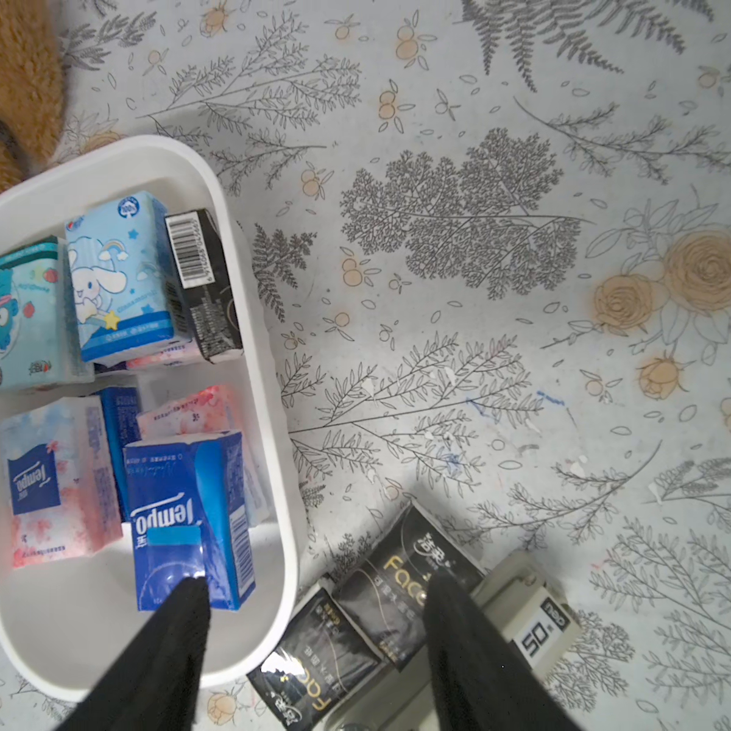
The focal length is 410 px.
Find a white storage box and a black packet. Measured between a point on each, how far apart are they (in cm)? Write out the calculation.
White storage box: pixel (68, 620), depth ≈ 22.1 cm
Black packet: pixel (381, 595), depth ≈ 20.4 cm
Gap across the image ≈ 16.7 cm
Depth gap = 22.1 - 20.4 = 1.7 cm
Distance = √(gap across the image² + depth gap²) = √(16.7² + 1.7²) = 16.8 cm
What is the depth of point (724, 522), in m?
0.196
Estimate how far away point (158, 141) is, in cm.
20.1
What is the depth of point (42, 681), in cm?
19.6
